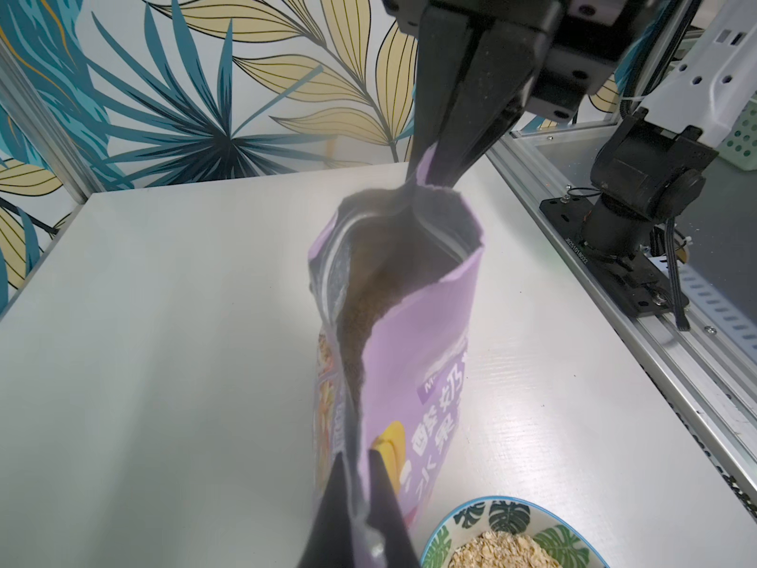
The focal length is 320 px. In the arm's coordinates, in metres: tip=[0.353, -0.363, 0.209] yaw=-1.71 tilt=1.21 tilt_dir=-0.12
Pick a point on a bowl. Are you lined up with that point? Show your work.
Bowl: pixel (494, 513)
Where the gripper would land if lowered vertically: (357, 461)
Error right in the picture ≈ 0.081 m
Error up in the picture ≈ 0.009 m (measured parallel to the ground, though from here the point appears below the landing spot)
Picture right, in the arm's axes = (cos(yaw), sin(yaw)) = (cos(-1.71), sin(-1.71)) = (-0.139, -0.990)
Picture up, in the arm's axes = (-sin(yaw), cos(yaw)) = (0.990, -0.139)
Move = error right · picture right + error up · picture up = 0.081 · (-0.139, -0.990) + 0.009 · (0.990, -0.139) = (-0.002, -0.081) m
Target = tip + move = (0.353, -0.363) + (-0.002, -0.081) = (0.351, -0.444) m
Distance to move = √((-0.002)² + (-0.081)²) = 0.081 m
Lined up (within 0.02 m)? 0.081 ≥ 0.02, so no
